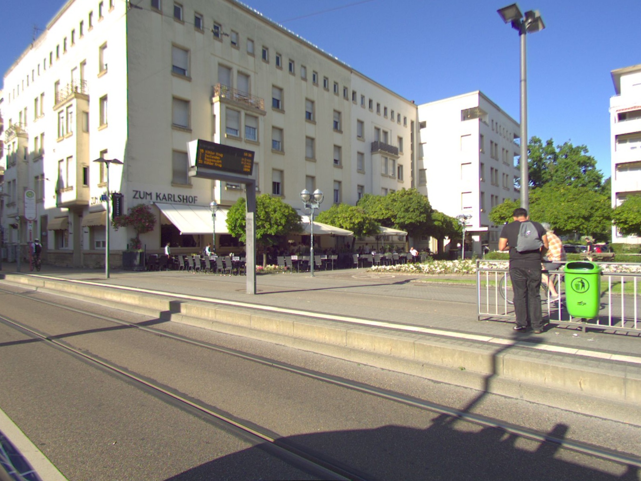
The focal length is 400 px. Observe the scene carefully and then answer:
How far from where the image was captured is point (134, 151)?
22898 millimetres

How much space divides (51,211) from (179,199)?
43.8 feet

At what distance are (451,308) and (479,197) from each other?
4150 cm

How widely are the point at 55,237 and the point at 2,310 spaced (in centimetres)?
2458

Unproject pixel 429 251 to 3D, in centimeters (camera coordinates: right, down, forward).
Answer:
(1194, 115, 4415)

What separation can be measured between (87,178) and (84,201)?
149cm

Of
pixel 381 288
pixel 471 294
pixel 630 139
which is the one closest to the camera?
pixel 471 294

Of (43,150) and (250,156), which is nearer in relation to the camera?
(250,156)

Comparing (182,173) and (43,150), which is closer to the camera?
(182,173)

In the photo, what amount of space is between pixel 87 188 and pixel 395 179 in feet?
99.2

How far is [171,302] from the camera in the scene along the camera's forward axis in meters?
8.30

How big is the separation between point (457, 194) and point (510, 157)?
1465 centimetres

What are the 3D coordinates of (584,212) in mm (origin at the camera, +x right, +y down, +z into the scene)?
(18589, -1934, 28560)

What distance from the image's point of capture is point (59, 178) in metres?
27.7

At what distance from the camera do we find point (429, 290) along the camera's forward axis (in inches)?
479

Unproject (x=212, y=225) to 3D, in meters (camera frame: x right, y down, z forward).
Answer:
(-6.58, -0.90, 24.30)

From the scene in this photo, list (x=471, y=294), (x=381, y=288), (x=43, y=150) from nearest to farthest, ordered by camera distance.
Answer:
(x=471, y=294) → (x=381, y=288) → (x=43, y=150)

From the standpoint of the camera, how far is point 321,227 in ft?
84.0

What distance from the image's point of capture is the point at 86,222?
25.0m

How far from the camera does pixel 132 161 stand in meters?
22.8

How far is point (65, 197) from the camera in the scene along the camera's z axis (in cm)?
2654

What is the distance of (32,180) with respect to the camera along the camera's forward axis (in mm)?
34070

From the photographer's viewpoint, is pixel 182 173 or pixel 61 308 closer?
pixel 61 308
